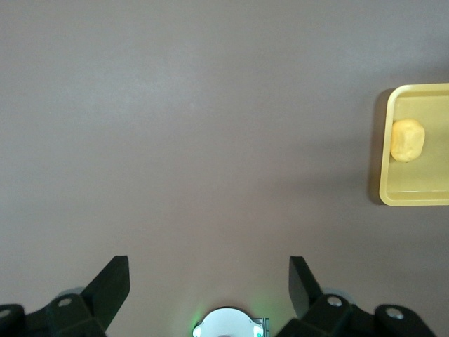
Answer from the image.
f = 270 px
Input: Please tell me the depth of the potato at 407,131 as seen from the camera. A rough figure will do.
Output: Around 56 cm
